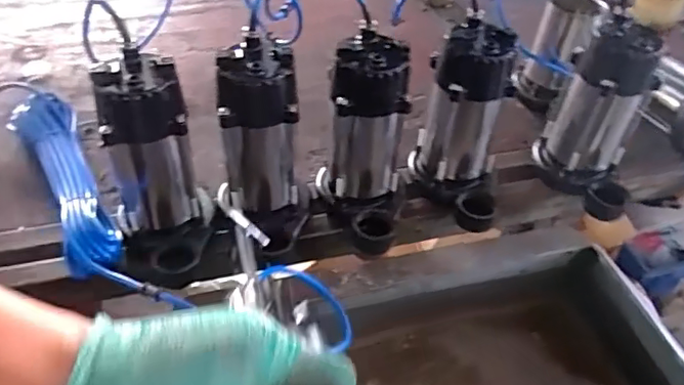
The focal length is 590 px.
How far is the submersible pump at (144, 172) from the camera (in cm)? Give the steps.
Edges: (121, 47), (182, 272)
Actual size: about 26.9 cm
Size in the image = sqrt((182 - 121)^2 + (272 - 47)^2) = 233 px
Distance = focal length * actual size / size in the image = 590 * 26.9 / 233 = 68.1 cm
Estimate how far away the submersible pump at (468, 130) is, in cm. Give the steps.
Edges: (476, 1), (446, 207)
Actual size: about 26.4 cm
Size in the image = sqrt((476 - 446)^2 + (207 - 1)^2) = 208 px
Distance = focal length * actual size / size in the image = 590 * 26.4 / 208 = 74.9 cm
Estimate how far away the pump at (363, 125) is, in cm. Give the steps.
Edges: (383, 34), (356, 249)
Actual size: about 26.6 cm
Size in the image = sqrt((383 - 356)^2 + (249 - 34)^2) = 217 px
Distance = focal length * actual size / size in the image = 590 * 26.6 / 217 = 72.3 cm
